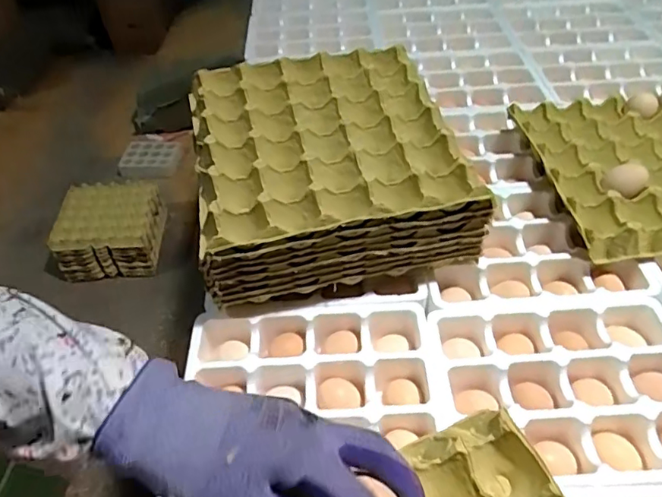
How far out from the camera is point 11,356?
10.66 inches

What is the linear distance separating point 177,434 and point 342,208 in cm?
30.9

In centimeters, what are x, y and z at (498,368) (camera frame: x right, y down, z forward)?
(16.1, 11.6, 51.8)

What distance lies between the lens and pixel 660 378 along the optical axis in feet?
1.740

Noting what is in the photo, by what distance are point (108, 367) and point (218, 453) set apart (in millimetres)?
73

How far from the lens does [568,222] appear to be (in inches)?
25.91

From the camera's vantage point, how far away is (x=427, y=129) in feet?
1.999

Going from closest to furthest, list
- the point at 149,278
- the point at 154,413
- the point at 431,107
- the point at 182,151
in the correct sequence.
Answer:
the point at 154,413, the point at 431,107, the point at 149,278, the point at 182,151

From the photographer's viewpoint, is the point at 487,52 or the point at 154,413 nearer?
the point at 154,413

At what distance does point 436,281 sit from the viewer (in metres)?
0.613

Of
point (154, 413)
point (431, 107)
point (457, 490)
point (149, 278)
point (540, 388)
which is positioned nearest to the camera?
point (154, 413)

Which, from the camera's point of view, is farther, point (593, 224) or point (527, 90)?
point (527, 90)

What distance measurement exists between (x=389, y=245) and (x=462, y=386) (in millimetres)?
156

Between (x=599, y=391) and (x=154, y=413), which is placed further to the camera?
(x=599, y=391)

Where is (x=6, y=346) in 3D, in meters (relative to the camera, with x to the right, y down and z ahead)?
(-0.167, 0.050, 0.276)

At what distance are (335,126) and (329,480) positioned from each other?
1.392 feet

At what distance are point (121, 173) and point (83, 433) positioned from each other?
6.194 ft

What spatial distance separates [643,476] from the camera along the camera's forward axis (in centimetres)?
44.9

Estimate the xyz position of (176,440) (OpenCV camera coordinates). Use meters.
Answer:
(-0.074, 0.092, 0.257)

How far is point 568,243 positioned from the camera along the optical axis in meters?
0.642

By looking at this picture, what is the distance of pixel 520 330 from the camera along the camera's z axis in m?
0.591

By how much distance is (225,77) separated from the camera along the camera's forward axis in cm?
66.3

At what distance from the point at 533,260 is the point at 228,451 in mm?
462
